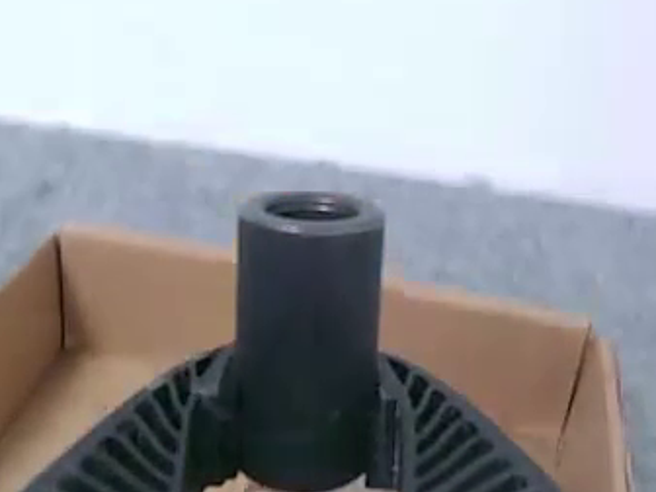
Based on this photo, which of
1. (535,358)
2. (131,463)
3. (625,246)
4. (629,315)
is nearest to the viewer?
(131,463)

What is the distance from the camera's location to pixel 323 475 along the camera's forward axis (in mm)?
116

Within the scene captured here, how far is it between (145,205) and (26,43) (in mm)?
106

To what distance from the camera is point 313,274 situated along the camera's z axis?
10.8 centimetres

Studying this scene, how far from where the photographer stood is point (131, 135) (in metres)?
0.412

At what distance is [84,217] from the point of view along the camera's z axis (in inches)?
13.70

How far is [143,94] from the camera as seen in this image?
0.401 m

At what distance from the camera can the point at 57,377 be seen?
0.849 feet

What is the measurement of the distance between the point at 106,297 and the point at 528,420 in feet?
0.411

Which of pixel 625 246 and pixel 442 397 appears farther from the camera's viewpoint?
pixel 625 246

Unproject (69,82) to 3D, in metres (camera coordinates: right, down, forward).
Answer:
(-0.119, -0.075, 0.405)

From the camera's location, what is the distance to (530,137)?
0.374 meters

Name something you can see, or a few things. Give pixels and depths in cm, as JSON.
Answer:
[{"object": "dark sleeve", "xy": [307, 297], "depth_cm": 10.9}]

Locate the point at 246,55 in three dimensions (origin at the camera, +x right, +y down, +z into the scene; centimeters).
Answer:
(-3.5, -8.3, 38.1)

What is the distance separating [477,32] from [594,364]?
0.175 metres

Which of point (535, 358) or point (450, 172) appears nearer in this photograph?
point (535, 358)

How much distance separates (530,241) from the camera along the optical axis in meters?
0.351

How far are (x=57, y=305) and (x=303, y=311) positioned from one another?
16.7 centimetres
